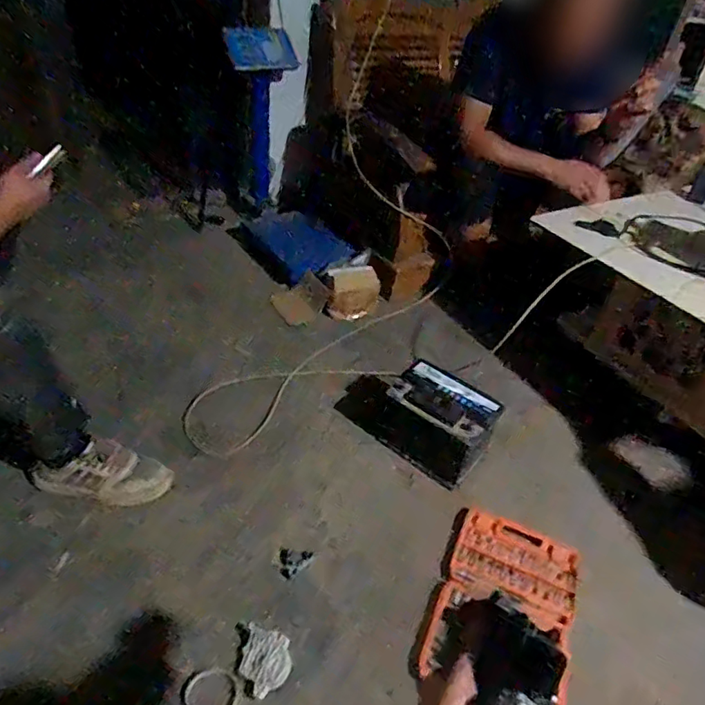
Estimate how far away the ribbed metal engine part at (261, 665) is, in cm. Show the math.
Edge pixels: (256, 623), (256, 699)
Actual size: about 13.3 cm
Size in the image = 699 - 623 = 76 px
Focal length: about 540 px
Depth = focal length * actual size / size in the image = 540 * 13.3 / 76 = 94.5 cm
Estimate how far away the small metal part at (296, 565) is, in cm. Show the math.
Edge pixels: (273, 560), (314, 560)
Actual size: about 8.5 cm
Size in the image = 314 - 273 = 41 px
Depth = focal length * actual size / size in the image = 540 * 8.5 / 41 = 112.0 cm
